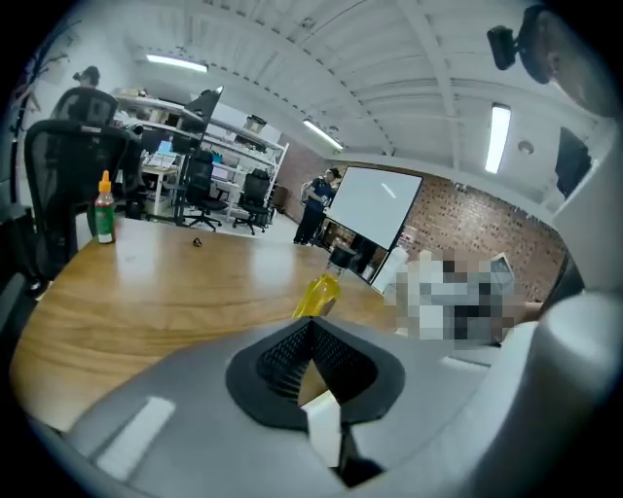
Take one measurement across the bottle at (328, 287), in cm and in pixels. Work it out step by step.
Real size: about 4.4 cm
Endpoints: (314, 279), (338, 292)
Size in pixels = sqrt((338 - 314)^2 + (292 - 279)^2) = 27 px
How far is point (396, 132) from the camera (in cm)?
223.8
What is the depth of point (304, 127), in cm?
337.1
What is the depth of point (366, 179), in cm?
184.7
